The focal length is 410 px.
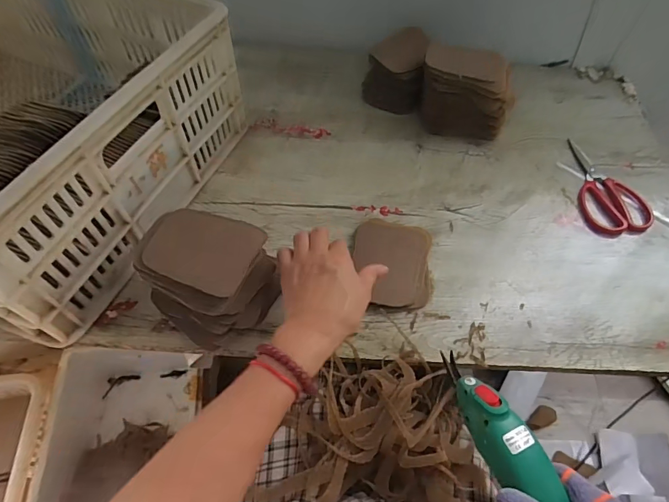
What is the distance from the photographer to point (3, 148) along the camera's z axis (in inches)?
20.46

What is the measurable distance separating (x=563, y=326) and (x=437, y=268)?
6.69 inches

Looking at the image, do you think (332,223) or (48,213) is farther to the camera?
(332,223)

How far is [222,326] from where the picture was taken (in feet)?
1.46

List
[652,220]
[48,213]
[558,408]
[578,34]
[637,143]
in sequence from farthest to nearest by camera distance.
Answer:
[558,408], [578,34], [637,143], [652,220], [48,213]

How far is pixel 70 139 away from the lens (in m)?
0.39

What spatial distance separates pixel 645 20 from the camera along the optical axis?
1.43m

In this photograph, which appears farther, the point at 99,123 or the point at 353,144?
the point at 353,144

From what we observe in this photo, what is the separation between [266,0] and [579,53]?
2.049ft

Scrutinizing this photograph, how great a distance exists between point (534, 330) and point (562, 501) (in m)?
0.21

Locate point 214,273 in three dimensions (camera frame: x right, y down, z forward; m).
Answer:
(-0.119, 0.023, 0.428)

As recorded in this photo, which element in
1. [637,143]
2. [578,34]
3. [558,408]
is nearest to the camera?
[637,143]

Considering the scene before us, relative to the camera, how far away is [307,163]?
2.114 ft

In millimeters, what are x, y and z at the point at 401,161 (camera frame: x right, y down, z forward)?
(107, -141, 645)

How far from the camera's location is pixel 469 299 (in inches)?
19.94

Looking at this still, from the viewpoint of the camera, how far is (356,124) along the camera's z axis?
70.4 cm

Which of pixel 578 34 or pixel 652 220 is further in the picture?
pixel 578 34

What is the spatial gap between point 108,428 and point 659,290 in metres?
1.08

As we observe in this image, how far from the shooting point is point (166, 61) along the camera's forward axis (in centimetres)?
47.2

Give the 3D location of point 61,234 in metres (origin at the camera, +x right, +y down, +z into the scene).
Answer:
(-0.264, -0.016, 0.429)

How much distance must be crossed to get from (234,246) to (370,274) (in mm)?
146

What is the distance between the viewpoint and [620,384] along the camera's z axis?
38.74 inches

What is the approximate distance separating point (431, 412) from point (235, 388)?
239 millimetres
